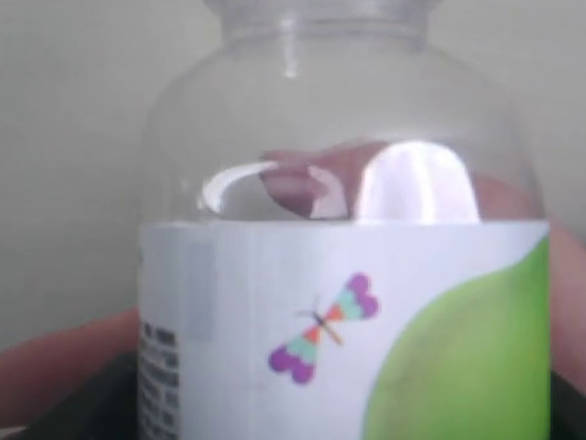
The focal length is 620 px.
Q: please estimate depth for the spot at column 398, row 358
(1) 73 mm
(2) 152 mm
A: 1
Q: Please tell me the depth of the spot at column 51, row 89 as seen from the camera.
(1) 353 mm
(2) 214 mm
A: 2
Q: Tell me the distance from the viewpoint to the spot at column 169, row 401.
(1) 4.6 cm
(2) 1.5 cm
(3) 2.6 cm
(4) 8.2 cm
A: 4
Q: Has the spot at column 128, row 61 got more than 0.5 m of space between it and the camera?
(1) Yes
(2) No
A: 2
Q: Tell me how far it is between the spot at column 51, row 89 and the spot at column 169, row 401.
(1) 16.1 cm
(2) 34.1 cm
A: 1
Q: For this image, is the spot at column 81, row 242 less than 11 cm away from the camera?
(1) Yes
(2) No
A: 2
